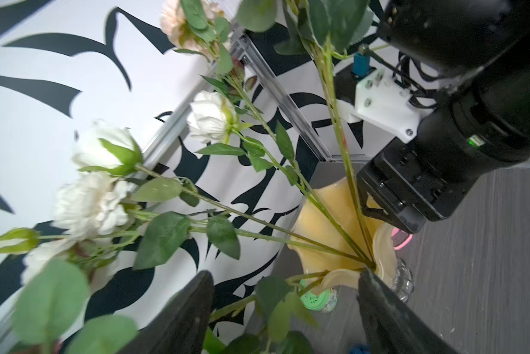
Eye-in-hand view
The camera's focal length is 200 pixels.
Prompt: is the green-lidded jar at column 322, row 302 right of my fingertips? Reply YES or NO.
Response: YES

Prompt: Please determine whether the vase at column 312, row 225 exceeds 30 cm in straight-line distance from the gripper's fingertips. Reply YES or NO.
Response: NO

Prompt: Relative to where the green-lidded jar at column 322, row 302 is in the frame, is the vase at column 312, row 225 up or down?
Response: Up

